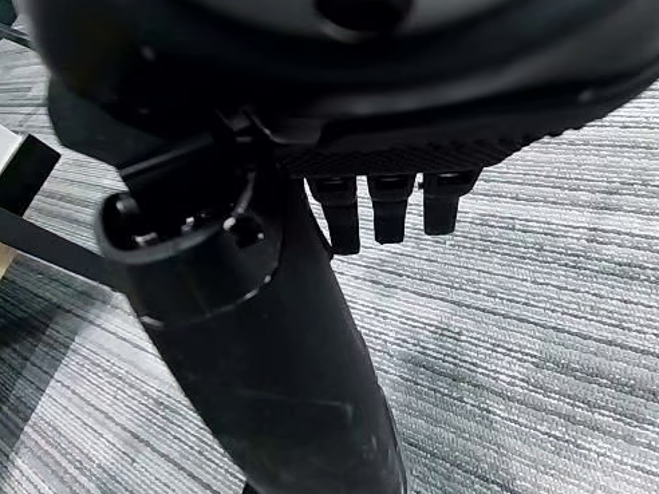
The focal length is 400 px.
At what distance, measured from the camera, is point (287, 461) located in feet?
0.256

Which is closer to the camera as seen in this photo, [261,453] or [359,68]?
[359,68]

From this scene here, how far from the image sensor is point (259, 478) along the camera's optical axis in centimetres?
8.1

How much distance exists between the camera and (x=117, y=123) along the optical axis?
2.27 inches

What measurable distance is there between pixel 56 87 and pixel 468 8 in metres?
0.053

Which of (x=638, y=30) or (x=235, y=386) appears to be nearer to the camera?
(x=638, y=30)

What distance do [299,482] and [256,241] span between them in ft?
0.182

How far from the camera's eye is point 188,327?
0.060 m

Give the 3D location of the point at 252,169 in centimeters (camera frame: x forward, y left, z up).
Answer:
(6.2, 1.1, 1.2)

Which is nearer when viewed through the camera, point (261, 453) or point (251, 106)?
point (251, 106)

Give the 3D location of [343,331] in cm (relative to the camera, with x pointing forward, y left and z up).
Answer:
(7.8, -0.3, -1.7)

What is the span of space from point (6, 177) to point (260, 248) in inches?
29.41

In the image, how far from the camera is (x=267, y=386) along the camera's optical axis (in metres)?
0.068

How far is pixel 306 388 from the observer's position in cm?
7.2

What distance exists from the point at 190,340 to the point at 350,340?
0.104 feet

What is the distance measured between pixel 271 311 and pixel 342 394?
0.026m

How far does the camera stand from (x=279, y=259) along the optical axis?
6.3cm

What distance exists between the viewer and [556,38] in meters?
0.045

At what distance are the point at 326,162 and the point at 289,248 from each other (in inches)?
0.58

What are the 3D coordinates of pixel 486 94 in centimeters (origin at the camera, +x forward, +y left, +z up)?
(4.9, -1.9, 1.8)

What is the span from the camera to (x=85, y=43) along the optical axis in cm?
4.7
